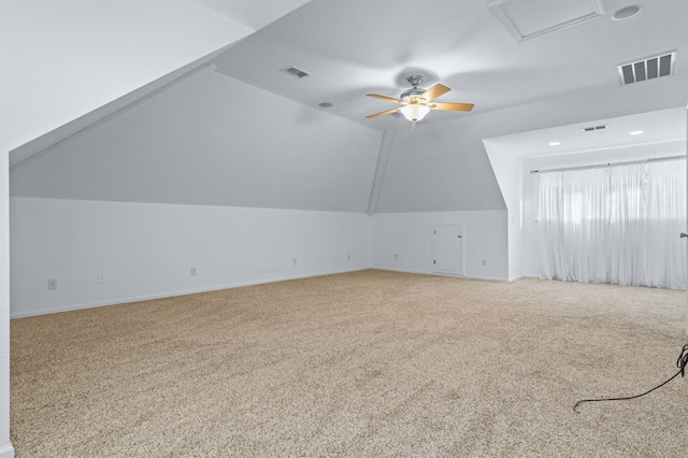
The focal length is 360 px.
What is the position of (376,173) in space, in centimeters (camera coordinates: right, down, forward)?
(68, -115, 752)

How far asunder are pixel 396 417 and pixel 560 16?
3153 millimetres

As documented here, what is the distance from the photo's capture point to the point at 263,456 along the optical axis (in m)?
1.62

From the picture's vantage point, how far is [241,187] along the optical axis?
19.1 ft

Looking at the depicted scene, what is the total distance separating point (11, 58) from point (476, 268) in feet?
23.1

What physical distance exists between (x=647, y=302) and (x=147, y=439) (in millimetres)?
5911

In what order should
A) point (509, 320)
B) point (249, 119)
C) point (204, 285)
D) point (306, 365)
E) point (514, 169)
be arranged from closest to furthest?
point (306, 365)
point (509, 320)
point (249, 119)
point (204, 285)
point (514, 169)

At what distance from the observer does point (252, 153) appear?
538 cm

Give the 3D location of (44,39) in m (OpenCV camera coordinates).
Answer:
(-1.38, -0.88, 1.68)

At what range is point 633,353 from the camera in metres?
2.96

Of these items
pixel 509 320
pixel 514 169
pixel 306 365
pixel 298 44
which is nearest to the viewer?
pixel 306 365

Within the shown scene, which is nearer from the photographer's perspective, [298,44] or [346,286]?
[298,44]

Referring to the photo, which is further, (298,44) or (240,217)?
(240,217)

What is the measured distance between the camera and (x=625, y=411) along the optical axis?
6.64ft

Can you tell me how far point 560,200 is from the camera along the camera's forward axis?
6809 mm

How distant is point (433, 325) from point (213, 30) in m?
3.21

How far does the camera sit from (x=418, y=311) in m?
4.40

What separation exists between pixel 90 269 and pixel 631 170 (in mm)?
8378

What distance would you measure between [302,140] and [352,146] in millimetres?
1061

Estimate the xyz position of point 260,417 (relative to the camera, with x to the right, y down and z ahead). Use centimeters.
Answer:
(-45, 101, 195)

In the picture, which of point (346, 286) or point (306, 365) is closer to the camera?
point (306, 365)

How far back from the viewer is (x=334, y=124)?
566cm

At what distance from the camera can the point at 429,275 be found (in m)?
7.55
